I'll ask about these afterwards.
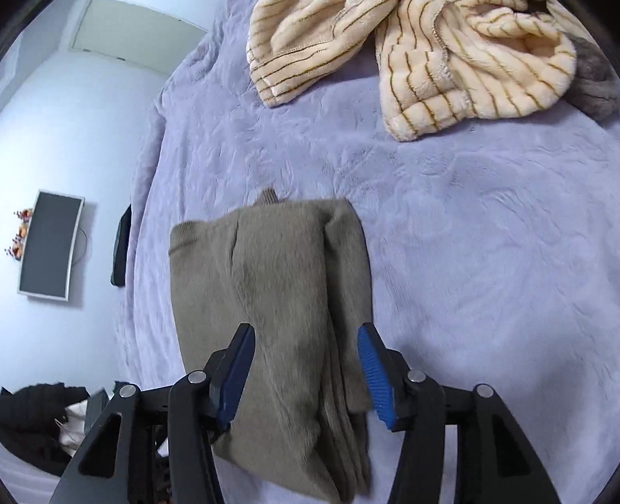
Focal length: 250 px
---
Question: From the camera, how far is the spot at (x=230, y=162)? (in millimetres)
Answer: In camera coordinates, the spot at (x=230, y=162) has a depth of 320 mm.

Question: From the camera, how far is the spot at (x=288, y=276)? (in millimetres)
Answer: The spot at (x=288, y=276) sits 162 mm from the camera.

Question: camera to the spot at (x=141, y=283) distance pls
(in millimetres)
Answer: Looking through the camera, the spot at (x=141, y=283) is about 530 mm away.

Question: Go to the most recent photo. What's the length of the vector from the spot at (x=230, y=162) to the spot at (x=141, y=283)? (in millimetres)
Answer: The distance separating the spot at (x=230, y=162) and the spot at (x=141, y=283) is roughly 439 mm.

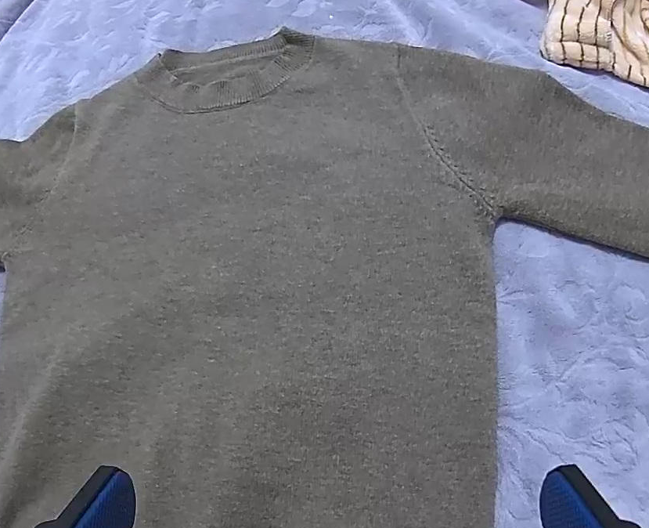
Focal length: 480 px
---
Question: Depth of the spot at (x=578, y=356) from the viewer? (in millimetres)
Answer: Relative to the camera, the spot at (x=578, y=356) sits at a depth of 286 mm.

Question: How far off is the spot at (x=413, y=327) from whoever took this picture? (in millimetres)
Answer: The distance between the lens and the spot at (x=413, y=327) is 311 mm.

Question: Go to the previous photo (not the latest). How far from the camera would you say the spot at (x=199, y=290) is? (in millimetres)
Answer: Relative to the camera, the spot at (x=199, y=290) sits at a depth of 227 mm.

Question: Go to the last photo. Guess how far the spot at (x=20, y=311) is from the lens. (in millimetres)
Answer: Looking through the camera, the spot at (x=20, y=311) is about 368 mm away.

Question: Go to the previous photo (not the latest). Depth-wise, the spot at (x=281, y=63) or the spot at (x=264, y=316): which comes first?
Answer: Measured from the camera, the closer of the spot at (x=281, y=63) and the spot at (x=264, y=316) is the spot at (x=264, y=316).

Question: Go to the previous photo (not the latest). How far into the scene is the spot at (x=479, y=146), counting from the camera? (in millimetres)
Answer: Relative to the camera, the spot at (x=479, y=146) sits at a depth of 125 mm.

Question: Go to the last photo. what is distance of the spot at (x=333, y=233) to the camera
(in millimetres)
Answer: The spot at (x=333, y=233) sits 350 mm from the camera.

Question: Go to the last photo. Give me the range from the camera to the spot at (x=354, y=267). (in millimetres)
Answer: In camera coordinates, the spot at (x=354, y=267) has a depth of 335 mm.

